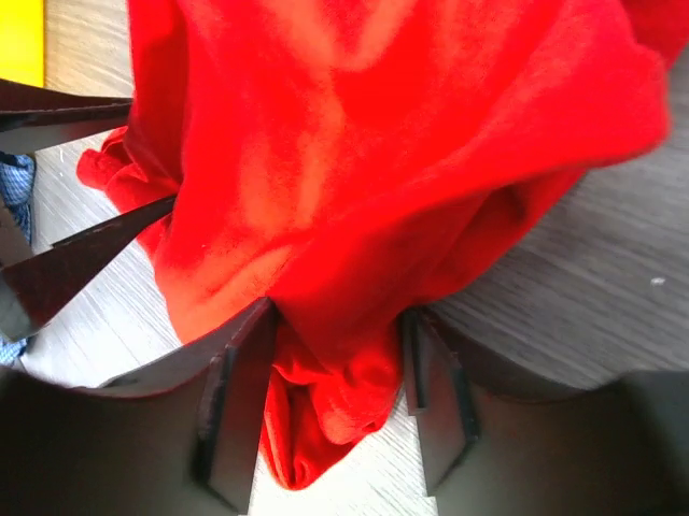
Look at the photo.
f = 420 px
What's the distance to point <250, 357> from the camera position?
4.1 inches.
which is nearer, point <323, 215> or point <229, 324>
Point <229, 324>.
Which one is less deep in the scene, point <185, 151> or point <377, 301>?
Point <377, 301>.
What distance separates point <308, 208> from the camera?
5.5 inches.
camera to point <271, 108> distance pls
5.6 inches.
